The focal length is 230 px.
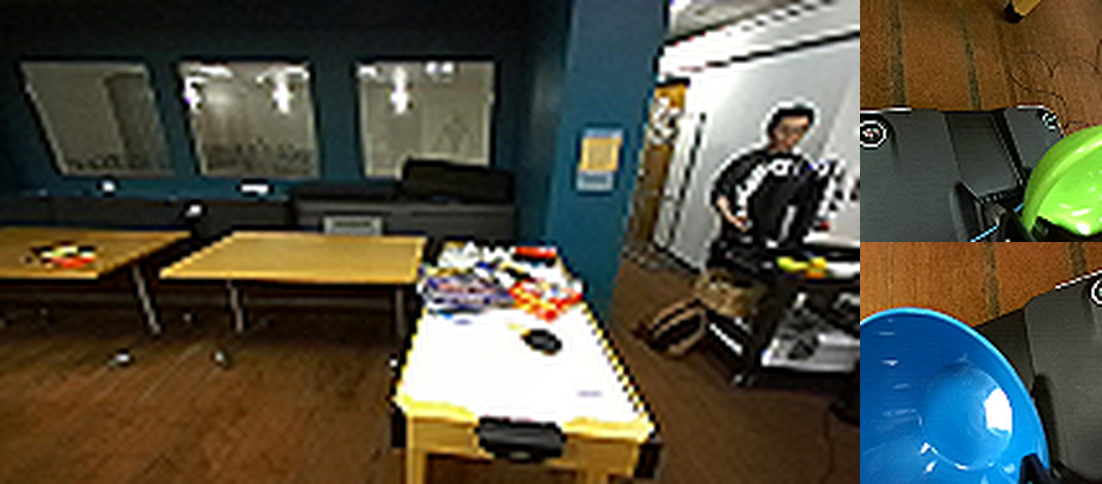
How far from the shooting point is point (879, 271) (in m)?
1.306

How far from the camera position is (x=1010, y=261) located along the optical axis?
2.861 ft

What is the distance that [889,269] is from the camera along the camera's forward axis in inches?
49.54

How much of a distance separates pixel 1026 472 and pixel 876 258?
58.70 inches

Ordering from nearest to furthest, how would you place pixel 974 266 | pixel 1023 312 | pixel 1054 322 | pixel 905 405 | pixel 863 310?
pixel 905 405, pixel 1054 322, pixel 1023 312, pixel 974 266, pixel 863 310

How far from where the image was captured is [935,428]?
0.649 feet

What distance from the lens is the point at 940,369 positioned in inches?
7.58

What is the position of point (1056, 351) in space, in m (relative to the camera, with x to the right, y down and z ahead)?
(0.153, -0.023, 0.456)

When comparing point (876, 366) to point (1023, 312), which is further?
point (1023, 312)

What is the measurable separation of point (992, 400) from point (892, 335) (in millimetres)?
85

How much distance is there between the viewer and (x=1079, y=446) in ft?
1.319

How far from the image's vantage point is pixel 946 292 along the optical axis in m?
1.031

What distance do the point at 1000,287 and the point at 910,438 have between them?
783 millimetres

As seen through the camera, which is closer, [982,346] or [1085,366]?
[982,346]

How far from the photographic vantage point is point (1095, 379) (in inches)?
16.01

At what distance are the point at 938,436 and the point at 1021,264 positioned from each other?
0.800 metres

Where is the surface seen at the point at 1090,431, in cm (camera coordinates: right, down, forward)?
(19.5, 12.2, 39.9)

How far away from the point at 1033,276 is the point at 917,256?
2.065 feet

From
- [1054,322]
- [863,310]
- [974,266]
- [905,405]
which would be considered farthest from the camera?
[863,310]

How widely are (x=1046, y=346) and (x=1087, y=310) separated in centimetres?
10.5

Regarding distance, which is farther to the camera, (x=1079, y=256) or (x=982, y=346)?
(x=1079, y=256)

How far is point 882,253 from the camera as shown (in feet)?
4.292

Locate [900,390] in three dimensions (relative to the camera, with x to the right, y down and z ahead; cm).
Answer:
(-6.5, 2.2, 19.6)
